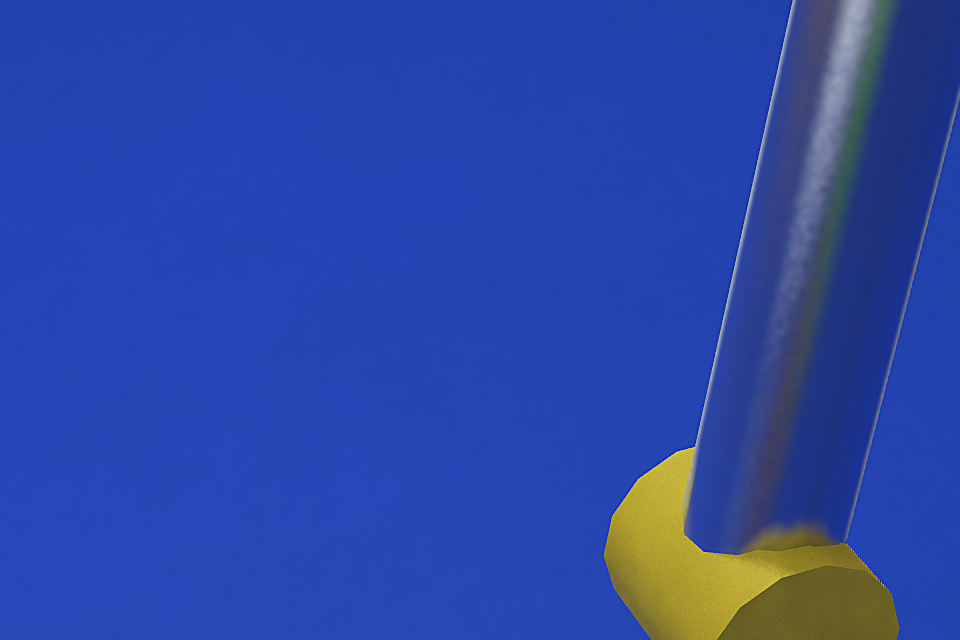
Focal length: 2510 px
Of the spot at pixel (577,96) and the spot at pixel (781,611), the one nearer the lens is the spot at pixel (781,611).
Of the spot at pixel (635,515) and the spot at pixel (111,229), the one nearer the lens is the spot at pixel (635,515).
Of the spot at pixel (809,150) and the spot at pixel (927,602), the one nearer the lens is the spot at pixel (809,150).
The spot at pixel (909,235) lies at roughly 0.611 m from the camera.
